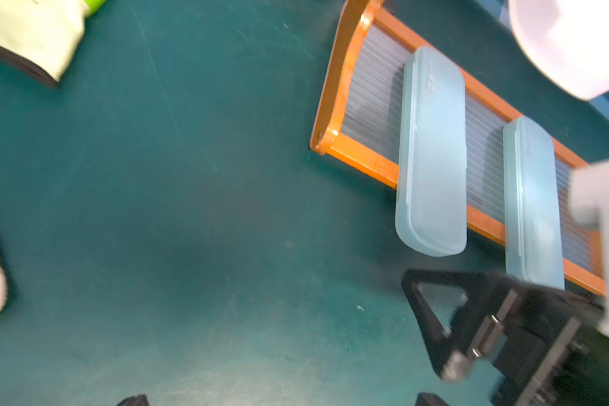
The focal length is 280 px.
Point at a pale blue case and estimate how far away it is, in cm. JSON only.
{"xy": [431, 178], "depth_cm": 25.1}
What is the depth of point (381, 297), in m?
0.261
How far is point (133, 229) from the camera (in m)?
0.194
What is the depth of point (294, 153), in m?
0.252
